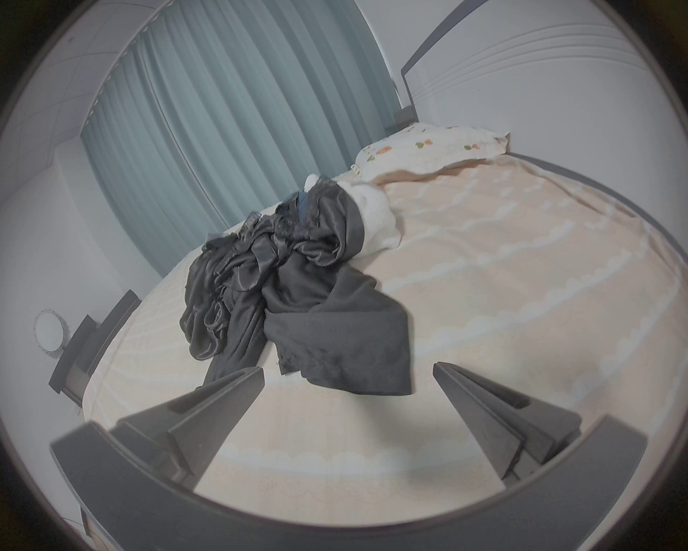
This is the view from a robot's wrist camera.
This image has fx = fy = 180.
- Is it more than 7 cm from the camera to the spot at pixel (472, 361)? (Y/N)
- Y
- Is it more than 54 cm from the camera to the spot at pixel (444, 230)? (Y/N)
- N
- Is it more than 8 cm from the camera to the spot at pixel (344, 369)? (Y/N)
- Y
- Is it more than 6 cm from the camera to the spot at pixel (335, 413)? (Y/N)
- Y
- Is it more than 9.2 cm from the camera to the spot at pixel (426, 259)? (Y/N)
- Y
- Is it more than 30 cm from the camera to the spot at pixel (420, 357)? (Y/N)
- N
